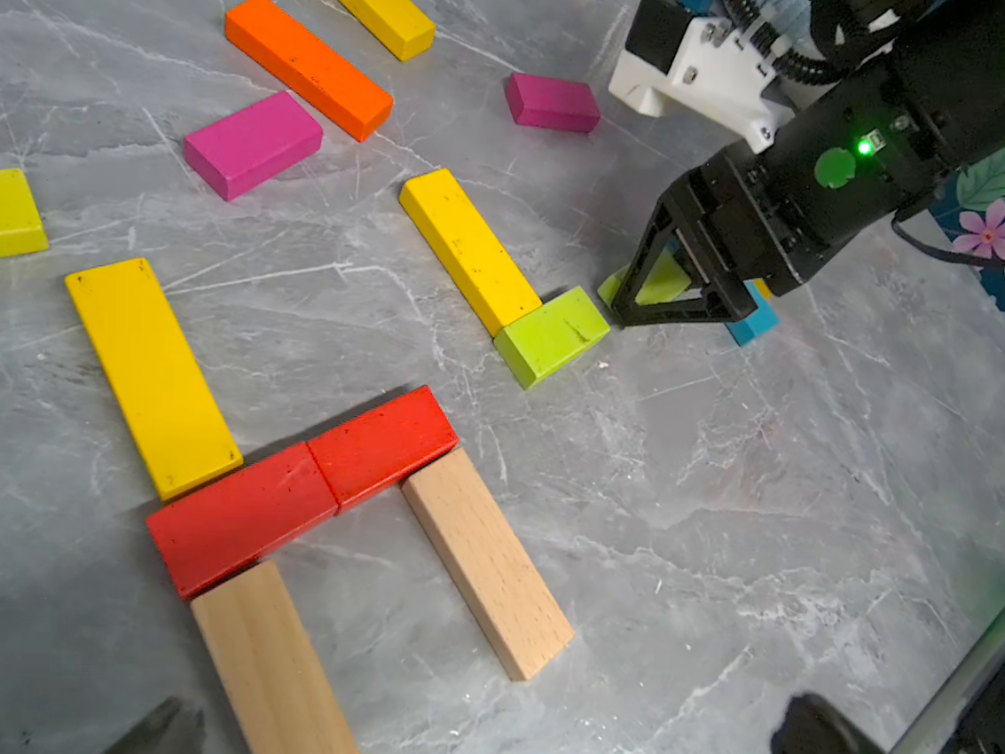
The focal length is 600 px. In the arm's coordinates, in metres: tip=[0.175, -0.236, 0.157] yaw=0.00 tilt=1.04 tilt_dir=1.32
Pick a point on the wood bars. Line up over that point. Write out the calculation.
Wood bars: at (286, 708)
Where the gripper would land: (353, 738)
Offset right in the image: about -0.023 m
Offset up in the image: about 0.008 m
Image right, in the arm's axes = (cos(yaw), sin(yaw)) = (cos(0.00), sin(0.00)) = (1.000, 0.000)
Image up, in the arm's axes = (-sin(yaw), cos(yaw)) = (0.000, 1.000)
Move = offset right * image right + offset up * image up = -0.023 * (1.000, 0.000) + 0.008 * (0.000, 1.000) = (-0.023, 0.008) m
Target = tip + move = (0.175, -0.236) + (-0.023, 0.008) = (0.152, -0.228) m
Length of the move = sqrt((-0.023)^2 + 0.008^2) = 0.024 m
Lined up already (within 0.02 m)? 0.024 >= 0.02, so no
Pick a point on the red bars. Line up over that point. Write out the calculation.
Red bars: at (304, 489)
Where the gripper would land: (353, 738)
Offset right in the image: about -0.029 m
Offset up in the image: about 0.079 m
Image right, in the arm's axes = (cos(yaw), sin(yaw)) = (cos(0.00), sin(0.00)) = (1.000, 0.000)
Image up, in the arm's axes = (-sin(yaw), cos(yaw)) = (0.000, 1.000)
Move = offset right * image right + offset up * image up = -0.029 * (1.000, 0.000) + 0.079 * (0.000, 1.000) = (-0.029, 0.079) m
Target = tip + move = (0.175, -0.236) + (-0.029, 0.079) = (0.146, -0.157) m
Length of the move = sqrt((-0.029)^2 + 0.079^2) = 0.084 m
Lined up already (within 0.02 m)? 0.084 >= 0.02, so no
